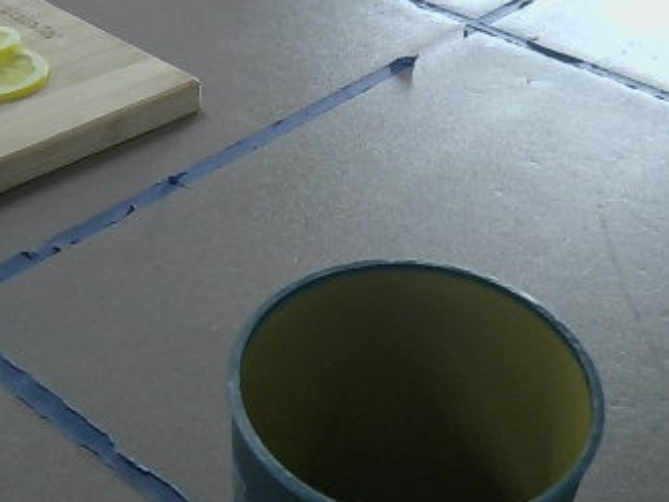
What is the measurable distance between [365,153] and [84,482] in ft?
0.767

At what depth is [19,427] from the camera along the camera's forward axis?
1.029 feet

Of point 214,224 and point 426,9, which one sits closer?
point 214,224

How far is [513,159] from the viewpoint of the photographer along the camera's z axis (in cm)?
48.0

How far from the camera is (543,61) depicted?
0.578 metres

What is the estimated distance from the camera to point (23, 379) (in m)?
0.331

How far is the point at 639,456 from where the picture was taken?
32.2 cm

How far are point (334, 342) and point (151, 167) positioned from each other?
0.755ft

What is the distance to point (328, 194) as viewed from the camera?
44.2cm

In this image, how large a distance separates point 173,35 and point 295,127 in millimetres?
125

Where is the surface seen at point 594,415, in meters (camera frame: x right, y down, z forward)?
(0.056, 0.035, 0.201)

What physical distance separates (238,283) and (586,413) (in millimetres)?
202

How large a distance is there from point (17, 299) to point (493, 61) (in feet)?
1.076

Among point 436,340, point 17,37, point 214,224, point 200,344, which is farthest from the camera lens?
point 17,37

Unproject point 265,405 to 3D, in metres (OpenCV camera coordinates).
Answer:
(-0.017, 0.038, 0.230)

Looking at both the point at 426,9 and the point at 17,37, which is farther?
the point at 426,9

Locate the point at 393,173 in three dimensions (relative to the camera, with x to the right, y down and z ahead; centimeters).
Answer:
(2.9, -3.7, 46.0)

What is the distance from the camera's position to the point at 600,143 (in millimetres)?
501

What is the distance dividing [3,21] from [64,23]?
0.032 m

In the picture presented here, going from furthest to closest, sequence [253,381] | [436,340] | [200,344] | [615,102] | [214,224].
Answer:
1. [615,102]
2. [214,224]
3. [200,344]
4. [436,340]
5. [253,381]

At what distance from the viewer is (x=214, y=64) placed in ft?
1.770

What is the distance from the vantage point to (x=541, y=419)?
0.757 feet

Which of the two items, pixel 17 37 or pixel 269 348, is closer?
pixel 269 348
